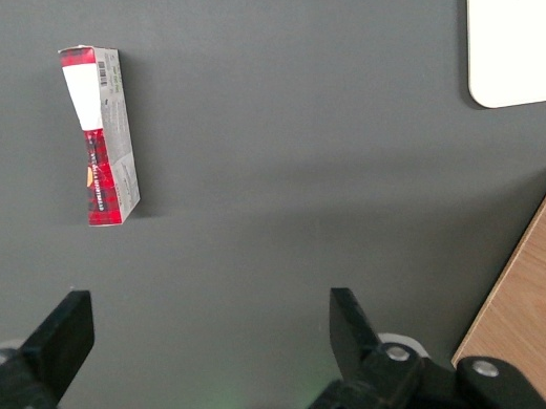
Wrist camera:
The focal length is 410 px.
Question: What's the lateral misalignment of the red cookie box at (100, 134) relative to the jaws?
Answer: Left 14.5 centimetres.

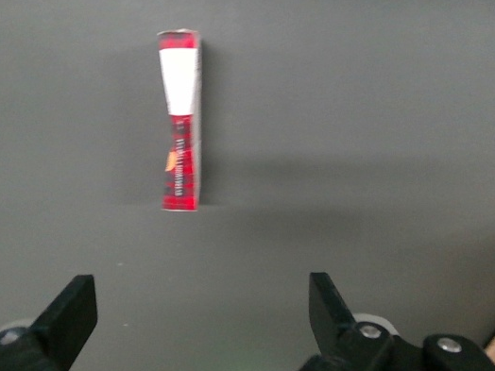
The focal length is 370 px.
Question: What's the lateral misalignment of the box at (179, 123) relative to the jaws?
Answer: Left 4.0 centimetres.

